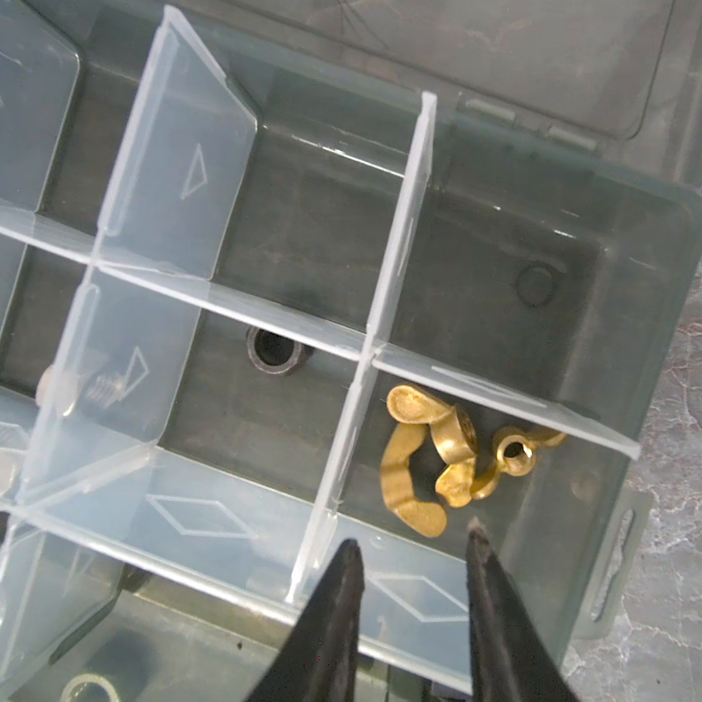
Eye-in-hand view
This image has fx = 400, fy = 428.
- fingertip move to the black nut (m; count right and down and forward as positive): (-0.06, -0.02, 0.07)
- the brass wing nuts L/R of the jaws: right
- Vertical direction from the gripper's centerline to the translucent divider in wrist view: up
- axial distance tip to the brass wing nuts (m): 0.05
